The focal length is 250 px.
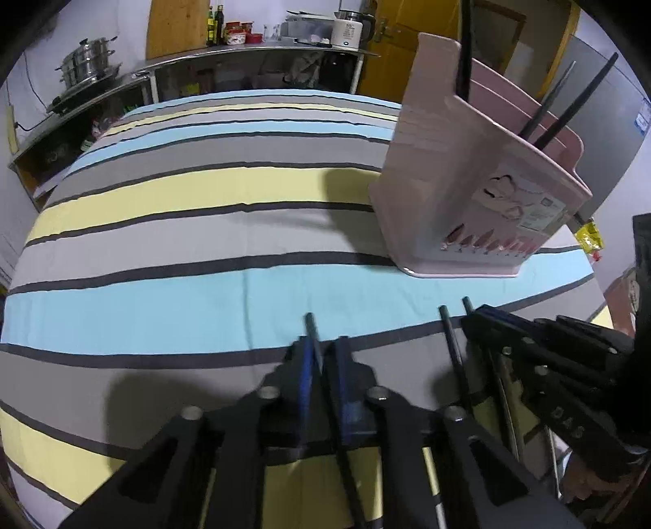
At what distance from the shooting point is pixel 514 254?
155 millimetres

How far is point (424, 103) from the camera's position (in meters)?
0.11

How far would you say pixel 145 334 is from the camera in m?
0.11

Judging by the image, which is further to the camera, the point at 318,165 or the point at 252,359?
the point at 318,165

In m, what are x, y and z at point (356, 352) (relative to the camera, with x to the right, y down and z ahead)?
(0.018, 0.037, 0.124)

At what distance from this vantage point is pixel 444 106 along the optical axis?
0.09 m

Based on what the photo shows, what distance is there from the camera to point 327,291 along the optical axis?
0.14 m

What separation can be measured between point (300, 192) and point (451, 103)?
124 mm

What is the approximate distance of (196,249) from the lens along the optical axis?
139 mm

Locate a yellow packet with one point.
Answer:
(590, 238)

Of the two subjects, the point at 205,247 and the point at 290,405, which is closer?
the point at 290,405

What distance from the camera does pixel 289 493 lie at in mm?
83

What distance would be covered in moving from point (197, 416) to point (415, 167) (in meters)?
0.16

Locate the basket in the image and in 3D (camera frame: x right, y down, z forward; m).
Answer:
(468,195), at (0.074, -0.042, 0.106)

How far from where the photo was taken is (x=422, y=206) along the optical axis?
127mm

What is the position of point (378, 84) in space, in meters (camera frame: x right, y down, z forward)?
(0.349, -1.215, 1.182)

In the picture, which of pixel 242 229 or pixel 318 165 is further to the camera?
pixel 318 165

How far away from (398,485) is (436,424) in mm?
29

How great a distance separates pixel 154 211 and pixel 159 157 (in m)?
0.08

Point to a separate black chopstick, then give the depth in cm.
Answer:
[311,326], 12.6 cm

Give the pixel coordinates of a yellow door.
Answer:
[391,49]
